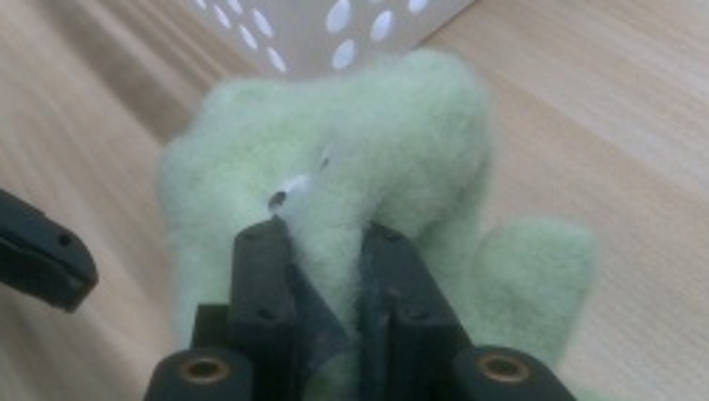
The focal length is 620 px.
Question: Report the depth value at the sock @ <382, 131>.
a) 1.8 inches
b) 4.0 inches
Answer: b

Question: How far back from the lens is pixel <94, 207>?
a) 28.4 inches
b) 14.8 inches
c) 7.7 inches
Answer: c

Question: Estimate the distance from the camera to pixel <100, 128>.
a) 21.2 inches
b) 13.3 inches
c) 8.4 inches
Answer: c

Question: Please compare pixel <224, 162> and pixel <326, 66> and say which is nearer to the camera.
a) pixel <224, 162>
b) pixel <326, 66>
Answer: a

Question: Checking: how far is pixel <357, 153> from my camera right now?
a) 2.7 inches
b) 3.9 inches
Answer: b

Question: How much distance separates the camera from pixel <670, 165>?
a) 14.4 inches
b) 29.1 inches
c) 7.1 inches
Answer: c

Question: does pixel <173, 49> sit further than 6 inches away from the lens
a) No
b) Yes
Answer: b

